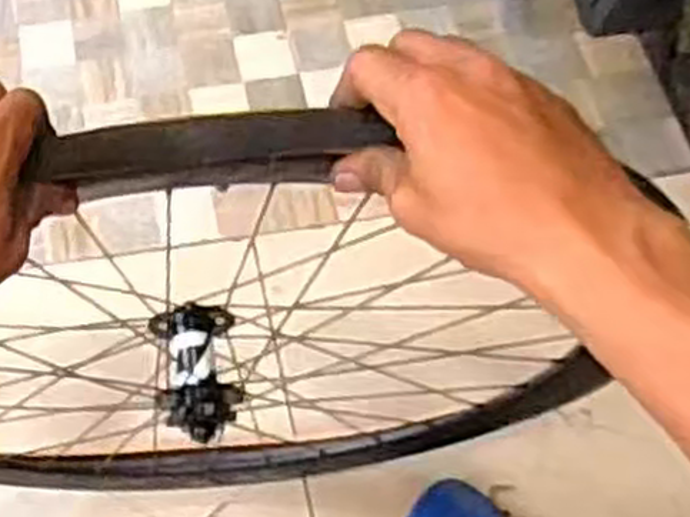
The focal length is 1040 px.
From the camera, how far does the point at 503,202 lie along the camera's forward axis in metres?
0.432

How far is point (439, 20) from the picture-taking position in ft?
4.241

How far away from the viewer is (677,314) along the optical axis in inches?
15.92

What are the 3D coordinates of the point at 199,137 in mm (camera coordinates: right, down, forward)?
(-67, -55, 472)

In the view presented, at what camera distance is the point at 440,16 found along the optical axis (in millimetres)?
1291

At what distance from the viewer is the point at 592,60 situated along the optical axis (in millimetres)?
1326

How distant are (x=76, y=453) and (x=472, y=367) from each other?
1.155ft

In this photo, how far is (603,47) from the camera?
1.339 m

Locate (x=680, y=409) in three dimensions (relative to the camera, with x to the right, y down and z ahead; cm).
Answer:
(10.7, 4.9, 40.2)

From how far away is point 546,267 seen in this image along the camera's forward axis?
16.81 inches

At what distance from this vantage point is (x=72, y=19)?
123.7 cm

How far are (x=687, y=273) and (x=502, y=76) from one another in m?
0.101

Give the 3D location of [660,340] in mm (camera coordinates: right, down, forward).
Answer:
(103, 27, 407)

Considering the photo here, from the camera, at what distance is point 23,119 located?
1.425 feet

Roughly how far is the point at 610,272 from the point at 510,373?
0.515m
